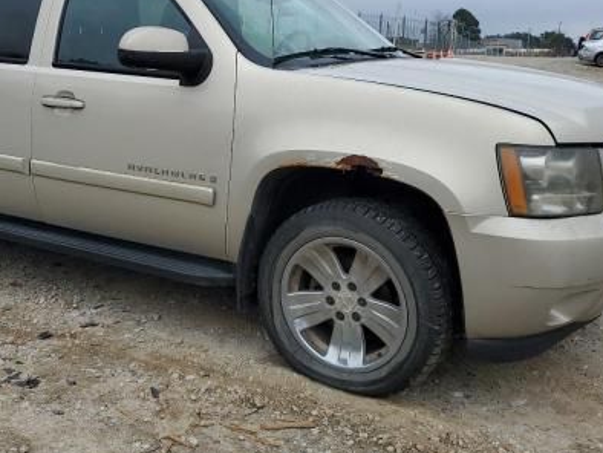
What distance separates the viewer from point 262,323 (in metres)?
3.81

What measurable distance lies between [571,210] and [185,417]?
1.66 m

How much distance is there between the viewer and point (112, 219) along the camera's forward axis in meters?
3.99

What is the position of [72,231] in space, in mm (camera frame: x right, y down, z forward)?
(-1191, 30, 4244)

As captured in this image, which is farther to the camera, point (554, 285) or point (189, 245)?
point (189, 245)

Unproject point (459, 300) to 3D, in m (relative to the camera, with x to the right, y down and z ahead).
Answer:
(0.63, 0.29, 3.39)

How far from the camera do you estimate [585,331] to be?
4.32m

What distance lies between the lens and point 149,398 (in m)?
3.41

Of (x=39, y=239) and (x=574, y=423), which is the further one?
(x=39, y=239)

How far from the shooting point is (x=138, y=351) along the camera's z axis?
3.86 m

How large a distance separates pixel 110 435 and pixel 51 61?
1.93m

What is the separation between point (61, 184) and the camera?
160 inches

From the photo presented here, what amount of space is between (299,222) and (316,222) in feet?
0.29

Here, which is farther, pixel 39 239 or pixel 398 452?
pixel 39 239

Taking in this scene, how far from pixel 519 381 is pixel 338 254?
997 mm

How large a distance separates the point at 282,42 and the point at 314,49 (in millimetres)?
191

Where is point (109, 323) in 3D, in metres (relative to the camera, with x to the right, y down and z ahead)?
(-0.98, 0.49, 4.18)

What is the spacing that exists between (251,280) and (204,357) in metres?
0.43

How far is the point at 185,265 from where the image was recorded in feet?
12.5

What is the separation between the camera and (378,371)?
3429 millimetres

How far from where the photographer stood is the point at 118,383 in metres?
3.53
